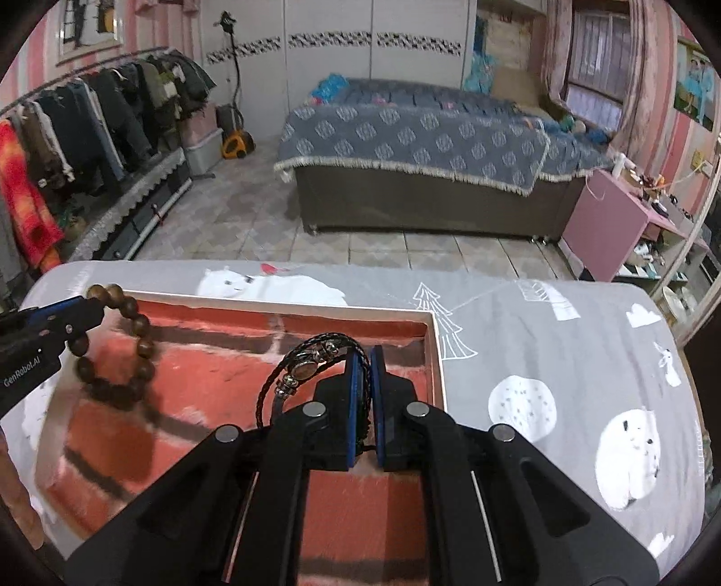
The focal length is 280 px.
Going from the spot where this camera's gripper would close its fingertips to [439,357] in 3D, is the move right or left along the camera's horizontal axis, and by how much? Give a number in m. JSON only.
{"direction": "right", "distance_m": 0.050}

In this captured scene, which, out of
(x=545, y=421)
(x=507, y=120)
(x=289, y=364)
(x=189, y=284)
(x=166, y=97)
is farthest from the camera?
(x=507, y=120)

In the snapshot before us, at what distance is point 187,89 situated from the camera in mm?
1416

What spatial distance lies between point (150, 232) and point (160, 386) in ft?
6.69

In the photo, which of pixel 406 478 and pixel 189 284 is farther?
pixel 189 284

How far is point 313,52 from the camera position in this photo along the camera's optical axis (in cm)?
215.3

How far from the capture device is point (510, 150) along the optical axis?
3.595 ft

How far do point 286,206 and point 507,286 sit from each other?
5.680 feet

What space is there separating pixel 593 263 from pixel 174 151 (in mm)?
3090

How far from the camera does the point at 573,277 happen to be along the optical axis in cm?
135.3

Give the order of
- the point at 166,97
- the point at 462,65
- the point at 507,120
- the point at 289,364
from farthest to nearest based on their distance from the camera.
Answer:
the point at 462,65
the point at 507,120
the point at 166,97
the point at 289,364

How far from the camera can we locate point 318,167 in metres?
1.21

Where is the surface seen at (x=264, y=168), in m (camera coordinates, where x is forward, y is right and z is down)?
(2.254, -0.859, -1.069)

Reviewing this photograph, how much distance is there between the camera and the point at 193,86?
4.752ft

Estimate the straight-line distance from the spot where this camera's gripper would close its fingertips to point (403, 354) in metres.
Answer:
0.08

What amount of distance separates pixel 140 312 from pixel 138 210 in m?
1.84

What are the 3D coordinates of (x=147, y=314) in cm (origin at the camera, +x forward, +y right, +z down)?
(21.8, -21.3, 2.8)

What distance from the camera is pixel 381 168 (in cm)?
121.2

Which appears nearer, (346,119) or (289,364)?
(289,364)

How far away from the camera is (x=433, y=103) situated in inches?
78.87

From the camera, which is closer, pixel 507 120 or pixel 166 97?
pixel 166 97

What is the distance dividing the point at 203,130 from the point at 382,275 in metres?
2.78

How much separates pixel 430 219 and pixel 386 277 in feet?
4.19

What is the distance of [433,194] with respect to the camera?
1.32 metres

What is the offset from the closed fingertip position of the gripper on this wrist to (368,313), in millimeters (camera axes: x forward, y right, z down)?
(71, 5, -17)

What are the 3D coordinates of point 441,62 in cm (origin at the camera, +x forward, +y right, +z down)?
(219.2, 88.1, -242.2)

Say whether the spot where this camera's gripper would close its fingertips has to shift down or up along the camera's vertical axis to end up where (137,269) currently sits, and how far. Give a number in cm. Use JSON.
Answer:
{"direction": "up", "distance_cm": 5.8}
